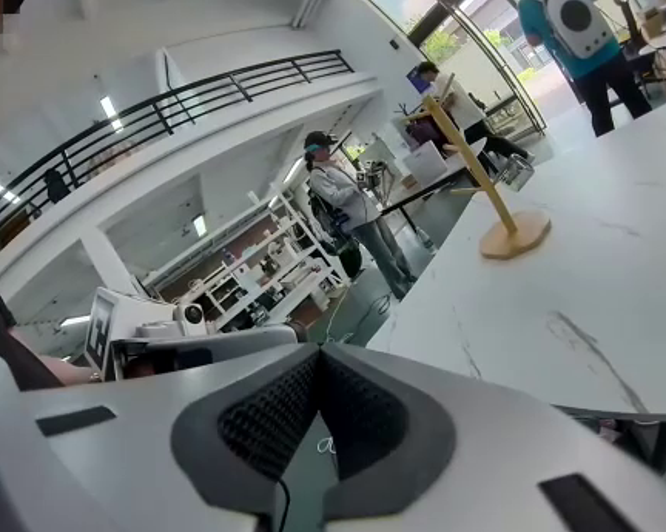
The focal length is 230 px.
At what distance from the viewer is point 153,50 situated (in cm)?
214.5

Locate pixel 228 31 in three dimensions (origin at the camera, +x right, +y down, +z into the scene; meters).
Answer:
(-1.890, -4.192, 2.726)

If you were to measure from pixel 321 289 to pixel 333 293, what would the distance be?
7.51 inches

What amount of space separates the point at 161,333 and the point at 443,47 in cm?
498.4

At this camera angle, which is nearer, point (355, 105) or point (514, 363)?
point (514, 363)

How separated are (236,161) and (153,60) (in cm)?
231.6

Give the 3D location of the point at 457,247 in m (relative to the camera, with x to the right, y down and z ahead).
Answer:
(0.324, -0.042, 0.568)

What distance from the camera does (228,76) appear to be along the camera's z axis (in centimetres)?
271.1

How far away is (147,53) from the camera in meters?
2.114

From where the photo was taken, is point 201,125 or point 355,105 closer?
point 201,125

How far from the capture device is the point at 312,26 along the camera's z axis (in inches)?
136.77

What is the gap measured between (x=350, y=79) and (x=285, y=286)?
391.6 centimetres

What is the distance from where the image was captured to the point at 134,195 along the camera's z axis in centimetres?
201.9

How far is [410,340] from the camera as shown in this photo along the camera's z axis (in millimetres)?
421

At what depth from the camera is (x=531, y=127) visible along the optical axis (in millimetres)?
2608

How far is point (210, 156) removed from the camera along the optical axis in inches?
95.70

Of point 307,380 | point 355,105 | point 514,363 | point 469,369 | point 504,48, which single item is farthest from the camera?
point 355,105

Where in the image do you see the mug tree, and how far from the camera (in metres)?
[481, 179], 0.395 metres
